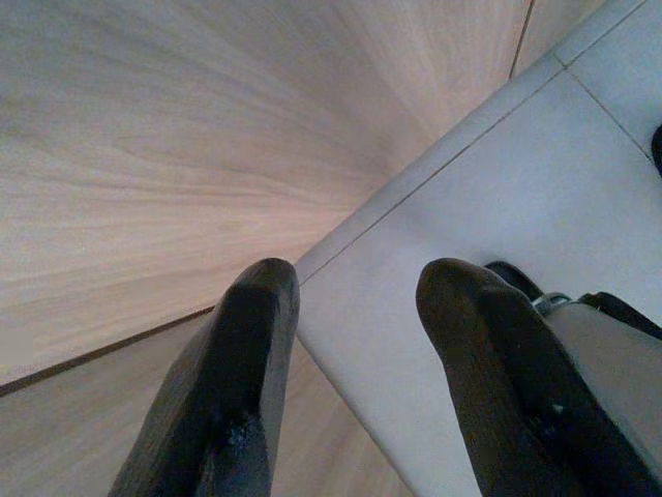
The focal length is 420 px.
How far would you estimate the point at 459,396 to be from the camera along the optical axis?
80 millimetres

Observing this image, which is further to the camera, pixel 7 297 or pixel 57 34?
pixel 7 297

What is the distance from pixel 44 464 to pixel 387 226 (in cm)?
51.7

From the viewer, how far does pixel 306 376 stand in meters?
0.68

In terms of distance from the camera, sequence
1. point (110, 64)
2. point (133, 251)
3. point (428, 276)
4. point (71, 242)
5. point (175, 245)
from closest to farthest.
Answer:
point (428, 276), point (110, 64), point (71, 242), point (133, 251), point (175, 245)

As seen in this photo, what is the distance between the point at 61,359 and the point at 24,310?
0.432 ft

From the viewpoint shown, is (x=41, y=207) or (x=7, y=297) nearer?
(x=41, y=207)

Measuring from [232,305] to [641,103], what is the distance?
694mm

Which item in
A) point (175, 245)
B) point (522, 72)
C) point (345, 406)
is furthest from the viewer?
point (345, 406)

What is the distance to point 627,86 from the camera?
0.57m

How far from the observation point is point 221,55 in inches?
5.93

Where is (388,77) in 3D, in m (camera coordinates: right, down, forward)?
(0.035, -0.111, 0.273)

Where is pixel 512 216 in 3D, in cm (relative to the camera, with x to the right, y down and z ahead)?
(26.7, -4.6, 62.9)

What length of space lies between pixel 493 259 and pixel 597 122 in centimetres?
23.7

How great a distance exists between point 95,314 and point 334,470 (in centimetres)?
43.0

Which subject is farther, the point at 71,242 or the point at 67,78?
the point at 71,242

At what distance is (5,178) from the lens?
0.442 feet

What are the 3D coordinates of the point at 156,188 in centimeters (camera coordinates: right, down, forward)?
(-8.5, -2.8, 20.1)

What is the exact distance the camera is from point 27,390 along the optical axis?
1.128 feet

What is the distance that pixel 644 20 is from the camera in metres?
0.56

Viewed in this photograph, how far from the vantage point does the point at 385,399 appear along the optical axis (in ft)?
2.35

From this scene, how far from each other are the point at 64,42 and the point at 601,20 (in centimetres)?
69.0

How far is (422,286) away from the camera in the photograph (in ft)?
0.34
